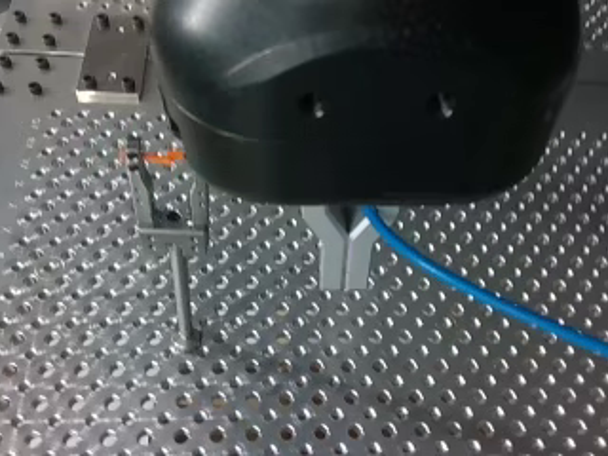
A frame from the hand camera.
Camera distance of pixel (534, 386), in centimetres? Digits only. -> 36.7
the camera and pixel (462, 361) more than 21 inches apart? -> No.
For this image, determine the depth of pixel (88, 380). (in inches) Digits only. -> 13.3
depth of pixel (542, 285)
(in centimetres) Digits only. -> 41.2
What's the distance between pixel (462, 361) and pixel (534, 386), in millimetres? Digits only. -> 47
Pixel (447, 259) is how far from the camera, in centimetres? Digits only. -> 41.8
